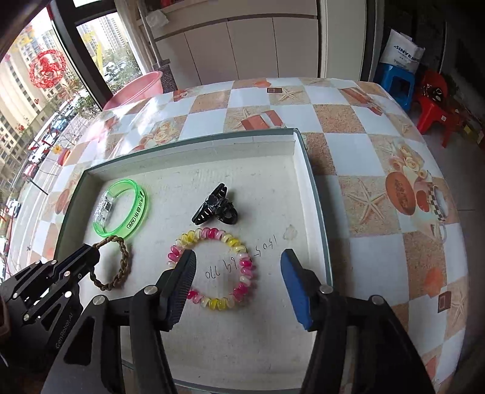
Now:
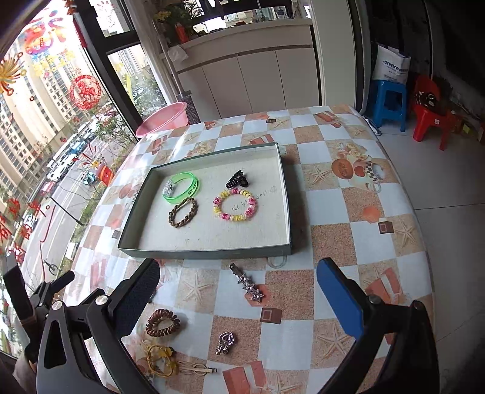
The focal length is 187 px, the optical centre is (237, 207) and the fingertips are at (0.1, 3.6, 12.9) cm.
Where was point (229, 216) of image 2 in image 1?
[200, 297]
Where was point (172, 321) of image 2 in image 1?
out of view
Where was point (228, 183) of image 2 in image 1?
[198, 214]
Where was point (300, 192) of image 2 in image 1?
[340, 241]
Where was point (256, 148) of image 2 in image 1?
[254, 137]
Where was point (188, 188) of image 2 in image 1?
[129, 213]
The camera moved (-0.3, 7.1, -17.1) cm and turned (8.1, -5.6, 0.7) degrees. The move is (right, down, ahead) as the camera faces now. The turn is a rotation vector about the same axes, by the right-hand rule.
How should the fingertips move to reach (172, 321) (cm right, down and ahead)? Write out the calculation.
In image 1: out of view, so can't triangulate
Depth ≈ 20.7 cm
Right of the camera ≈ -8.7 cm
Down from the camera ≈ 15.5 cm
Offset = (right, down, depth) - fingertips = (-8.7, 15.5, 20.7) - (0.1, 3.6, 12.9) = (-8.8, 11.9, 7.8) cm
Is that point where the fingertips would close? no
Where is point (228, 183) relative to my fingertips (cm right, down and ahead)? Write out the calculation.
In image 1: (198, 214)
Lens distortion: small
With the camera's turn undone = (198, 214) rotated by (-8.1, 5.6, -0.7) degrees = (217, 241)
Disparity in y = 241 - 183 = 58 px
Pixels from centre = 241 - 207 = 34 px
Depth = (focal length · move down - pixels from centre · move ahead) / disparity = (187 · 7.1 - 34 · (-17.1)) / 58 = (1327.7 - (-581.4)) / 58 = 1909.1 / 58 = 32.9 cm
Right of the camera = (x - centre x) · depth / focal length = (228 - 237) · 32.9 / 187 = -1.6 cm
Down from the camera = (y - centre y) · depth / focal length = (183 - 207) · 32.9 / 187 = -4.2 cm
Offset = (right, down, depth) - fingertips = (-1.6, -4.2, 32.9) - (0.1, 3.6, 12.9) = (-1.7, -7.8, 20.0) cm
Is that point where the fingertips would close? no
